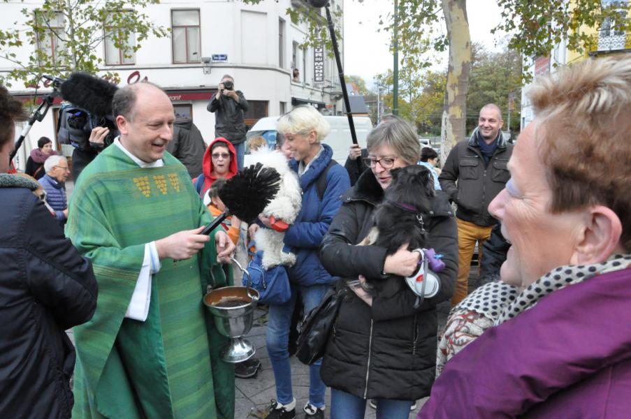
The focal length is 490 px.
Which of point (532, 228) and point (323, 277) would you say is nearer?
point (532, 228)

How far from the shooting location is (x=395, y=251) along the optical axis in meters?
2.09

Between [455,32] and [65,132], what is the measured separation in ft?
17.6

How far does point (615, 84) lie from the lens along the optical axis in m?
0.85

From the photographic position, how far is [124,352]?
2414 mm

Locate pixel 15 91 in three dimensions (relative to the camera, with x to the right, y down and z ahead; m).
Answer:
(-13.27, -5.23, 21.67)

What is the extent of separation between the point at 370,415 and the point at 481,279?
1.68 m

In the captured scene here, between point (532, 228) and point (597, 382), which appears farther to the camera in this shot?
point (532, 228)

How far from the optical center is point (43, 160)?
912 centimetres

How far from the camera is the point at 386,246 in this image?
6.98ft

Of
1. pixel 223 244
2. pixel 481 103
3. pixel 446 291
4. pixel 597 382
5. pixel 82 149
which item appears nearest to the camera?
pixel 597 382

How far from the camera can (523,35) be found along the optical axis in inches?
327

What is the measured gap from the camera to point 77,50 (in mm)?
10219

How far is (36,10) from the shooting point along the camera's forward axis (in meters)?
9.43

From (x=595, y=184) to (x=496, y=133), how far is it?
448 centimetres

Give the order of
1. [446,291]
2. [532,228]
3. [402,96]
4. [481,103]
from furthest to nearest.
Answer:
[481,103] → [402,96] → [446,291] → [532,228]

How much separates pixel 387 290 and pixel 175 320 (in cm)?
109

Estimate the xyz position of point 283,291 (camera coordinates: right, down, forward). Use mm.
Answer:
(-210, 537, 3213)

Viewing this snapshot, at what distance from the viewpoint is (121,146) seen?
2463mm

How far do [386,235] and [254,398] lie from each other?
7.08 ft

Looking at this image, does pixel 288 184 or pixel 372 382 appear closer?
pixel 372 382

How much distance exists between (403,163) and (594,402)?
188 cm

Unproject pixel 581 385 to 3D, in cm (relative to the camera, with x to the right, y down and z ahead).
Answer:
(42, 28, 77)
